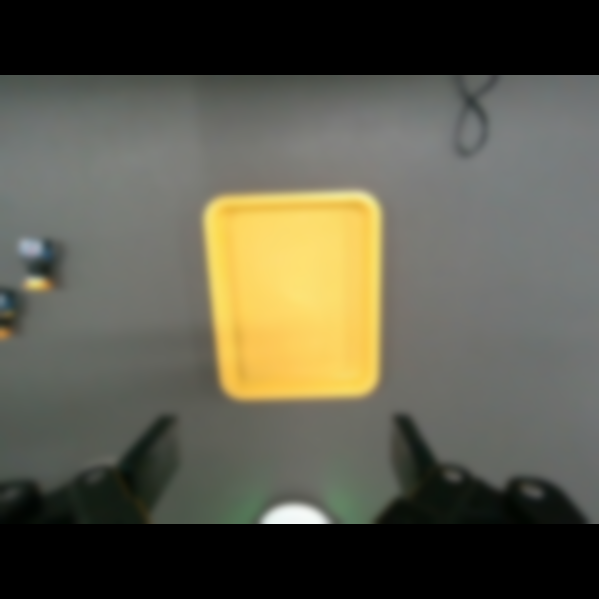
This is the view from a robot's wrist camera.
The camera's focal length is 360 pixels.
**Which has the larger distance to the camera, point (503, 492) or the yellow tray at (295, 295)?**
The yellow tray at (295, 295) sits farther back.

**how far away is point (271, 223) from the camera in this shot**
57 centimetres from the camera.

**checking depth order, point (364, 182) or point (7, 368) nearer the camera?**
It looks like point (364, 182) is nearer.

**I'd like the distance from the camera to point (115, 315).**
Estimated at 61 centimetres.

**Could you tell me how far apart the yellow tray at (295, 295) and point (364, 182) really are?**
Roughly 21 centimetres.

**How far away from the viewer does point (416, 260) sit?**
Maybe 58 centimetres.

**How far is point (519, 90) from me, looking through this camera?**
About 52 centimetres.

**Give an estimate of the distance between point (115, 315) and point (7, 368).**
About 23 centimetres.

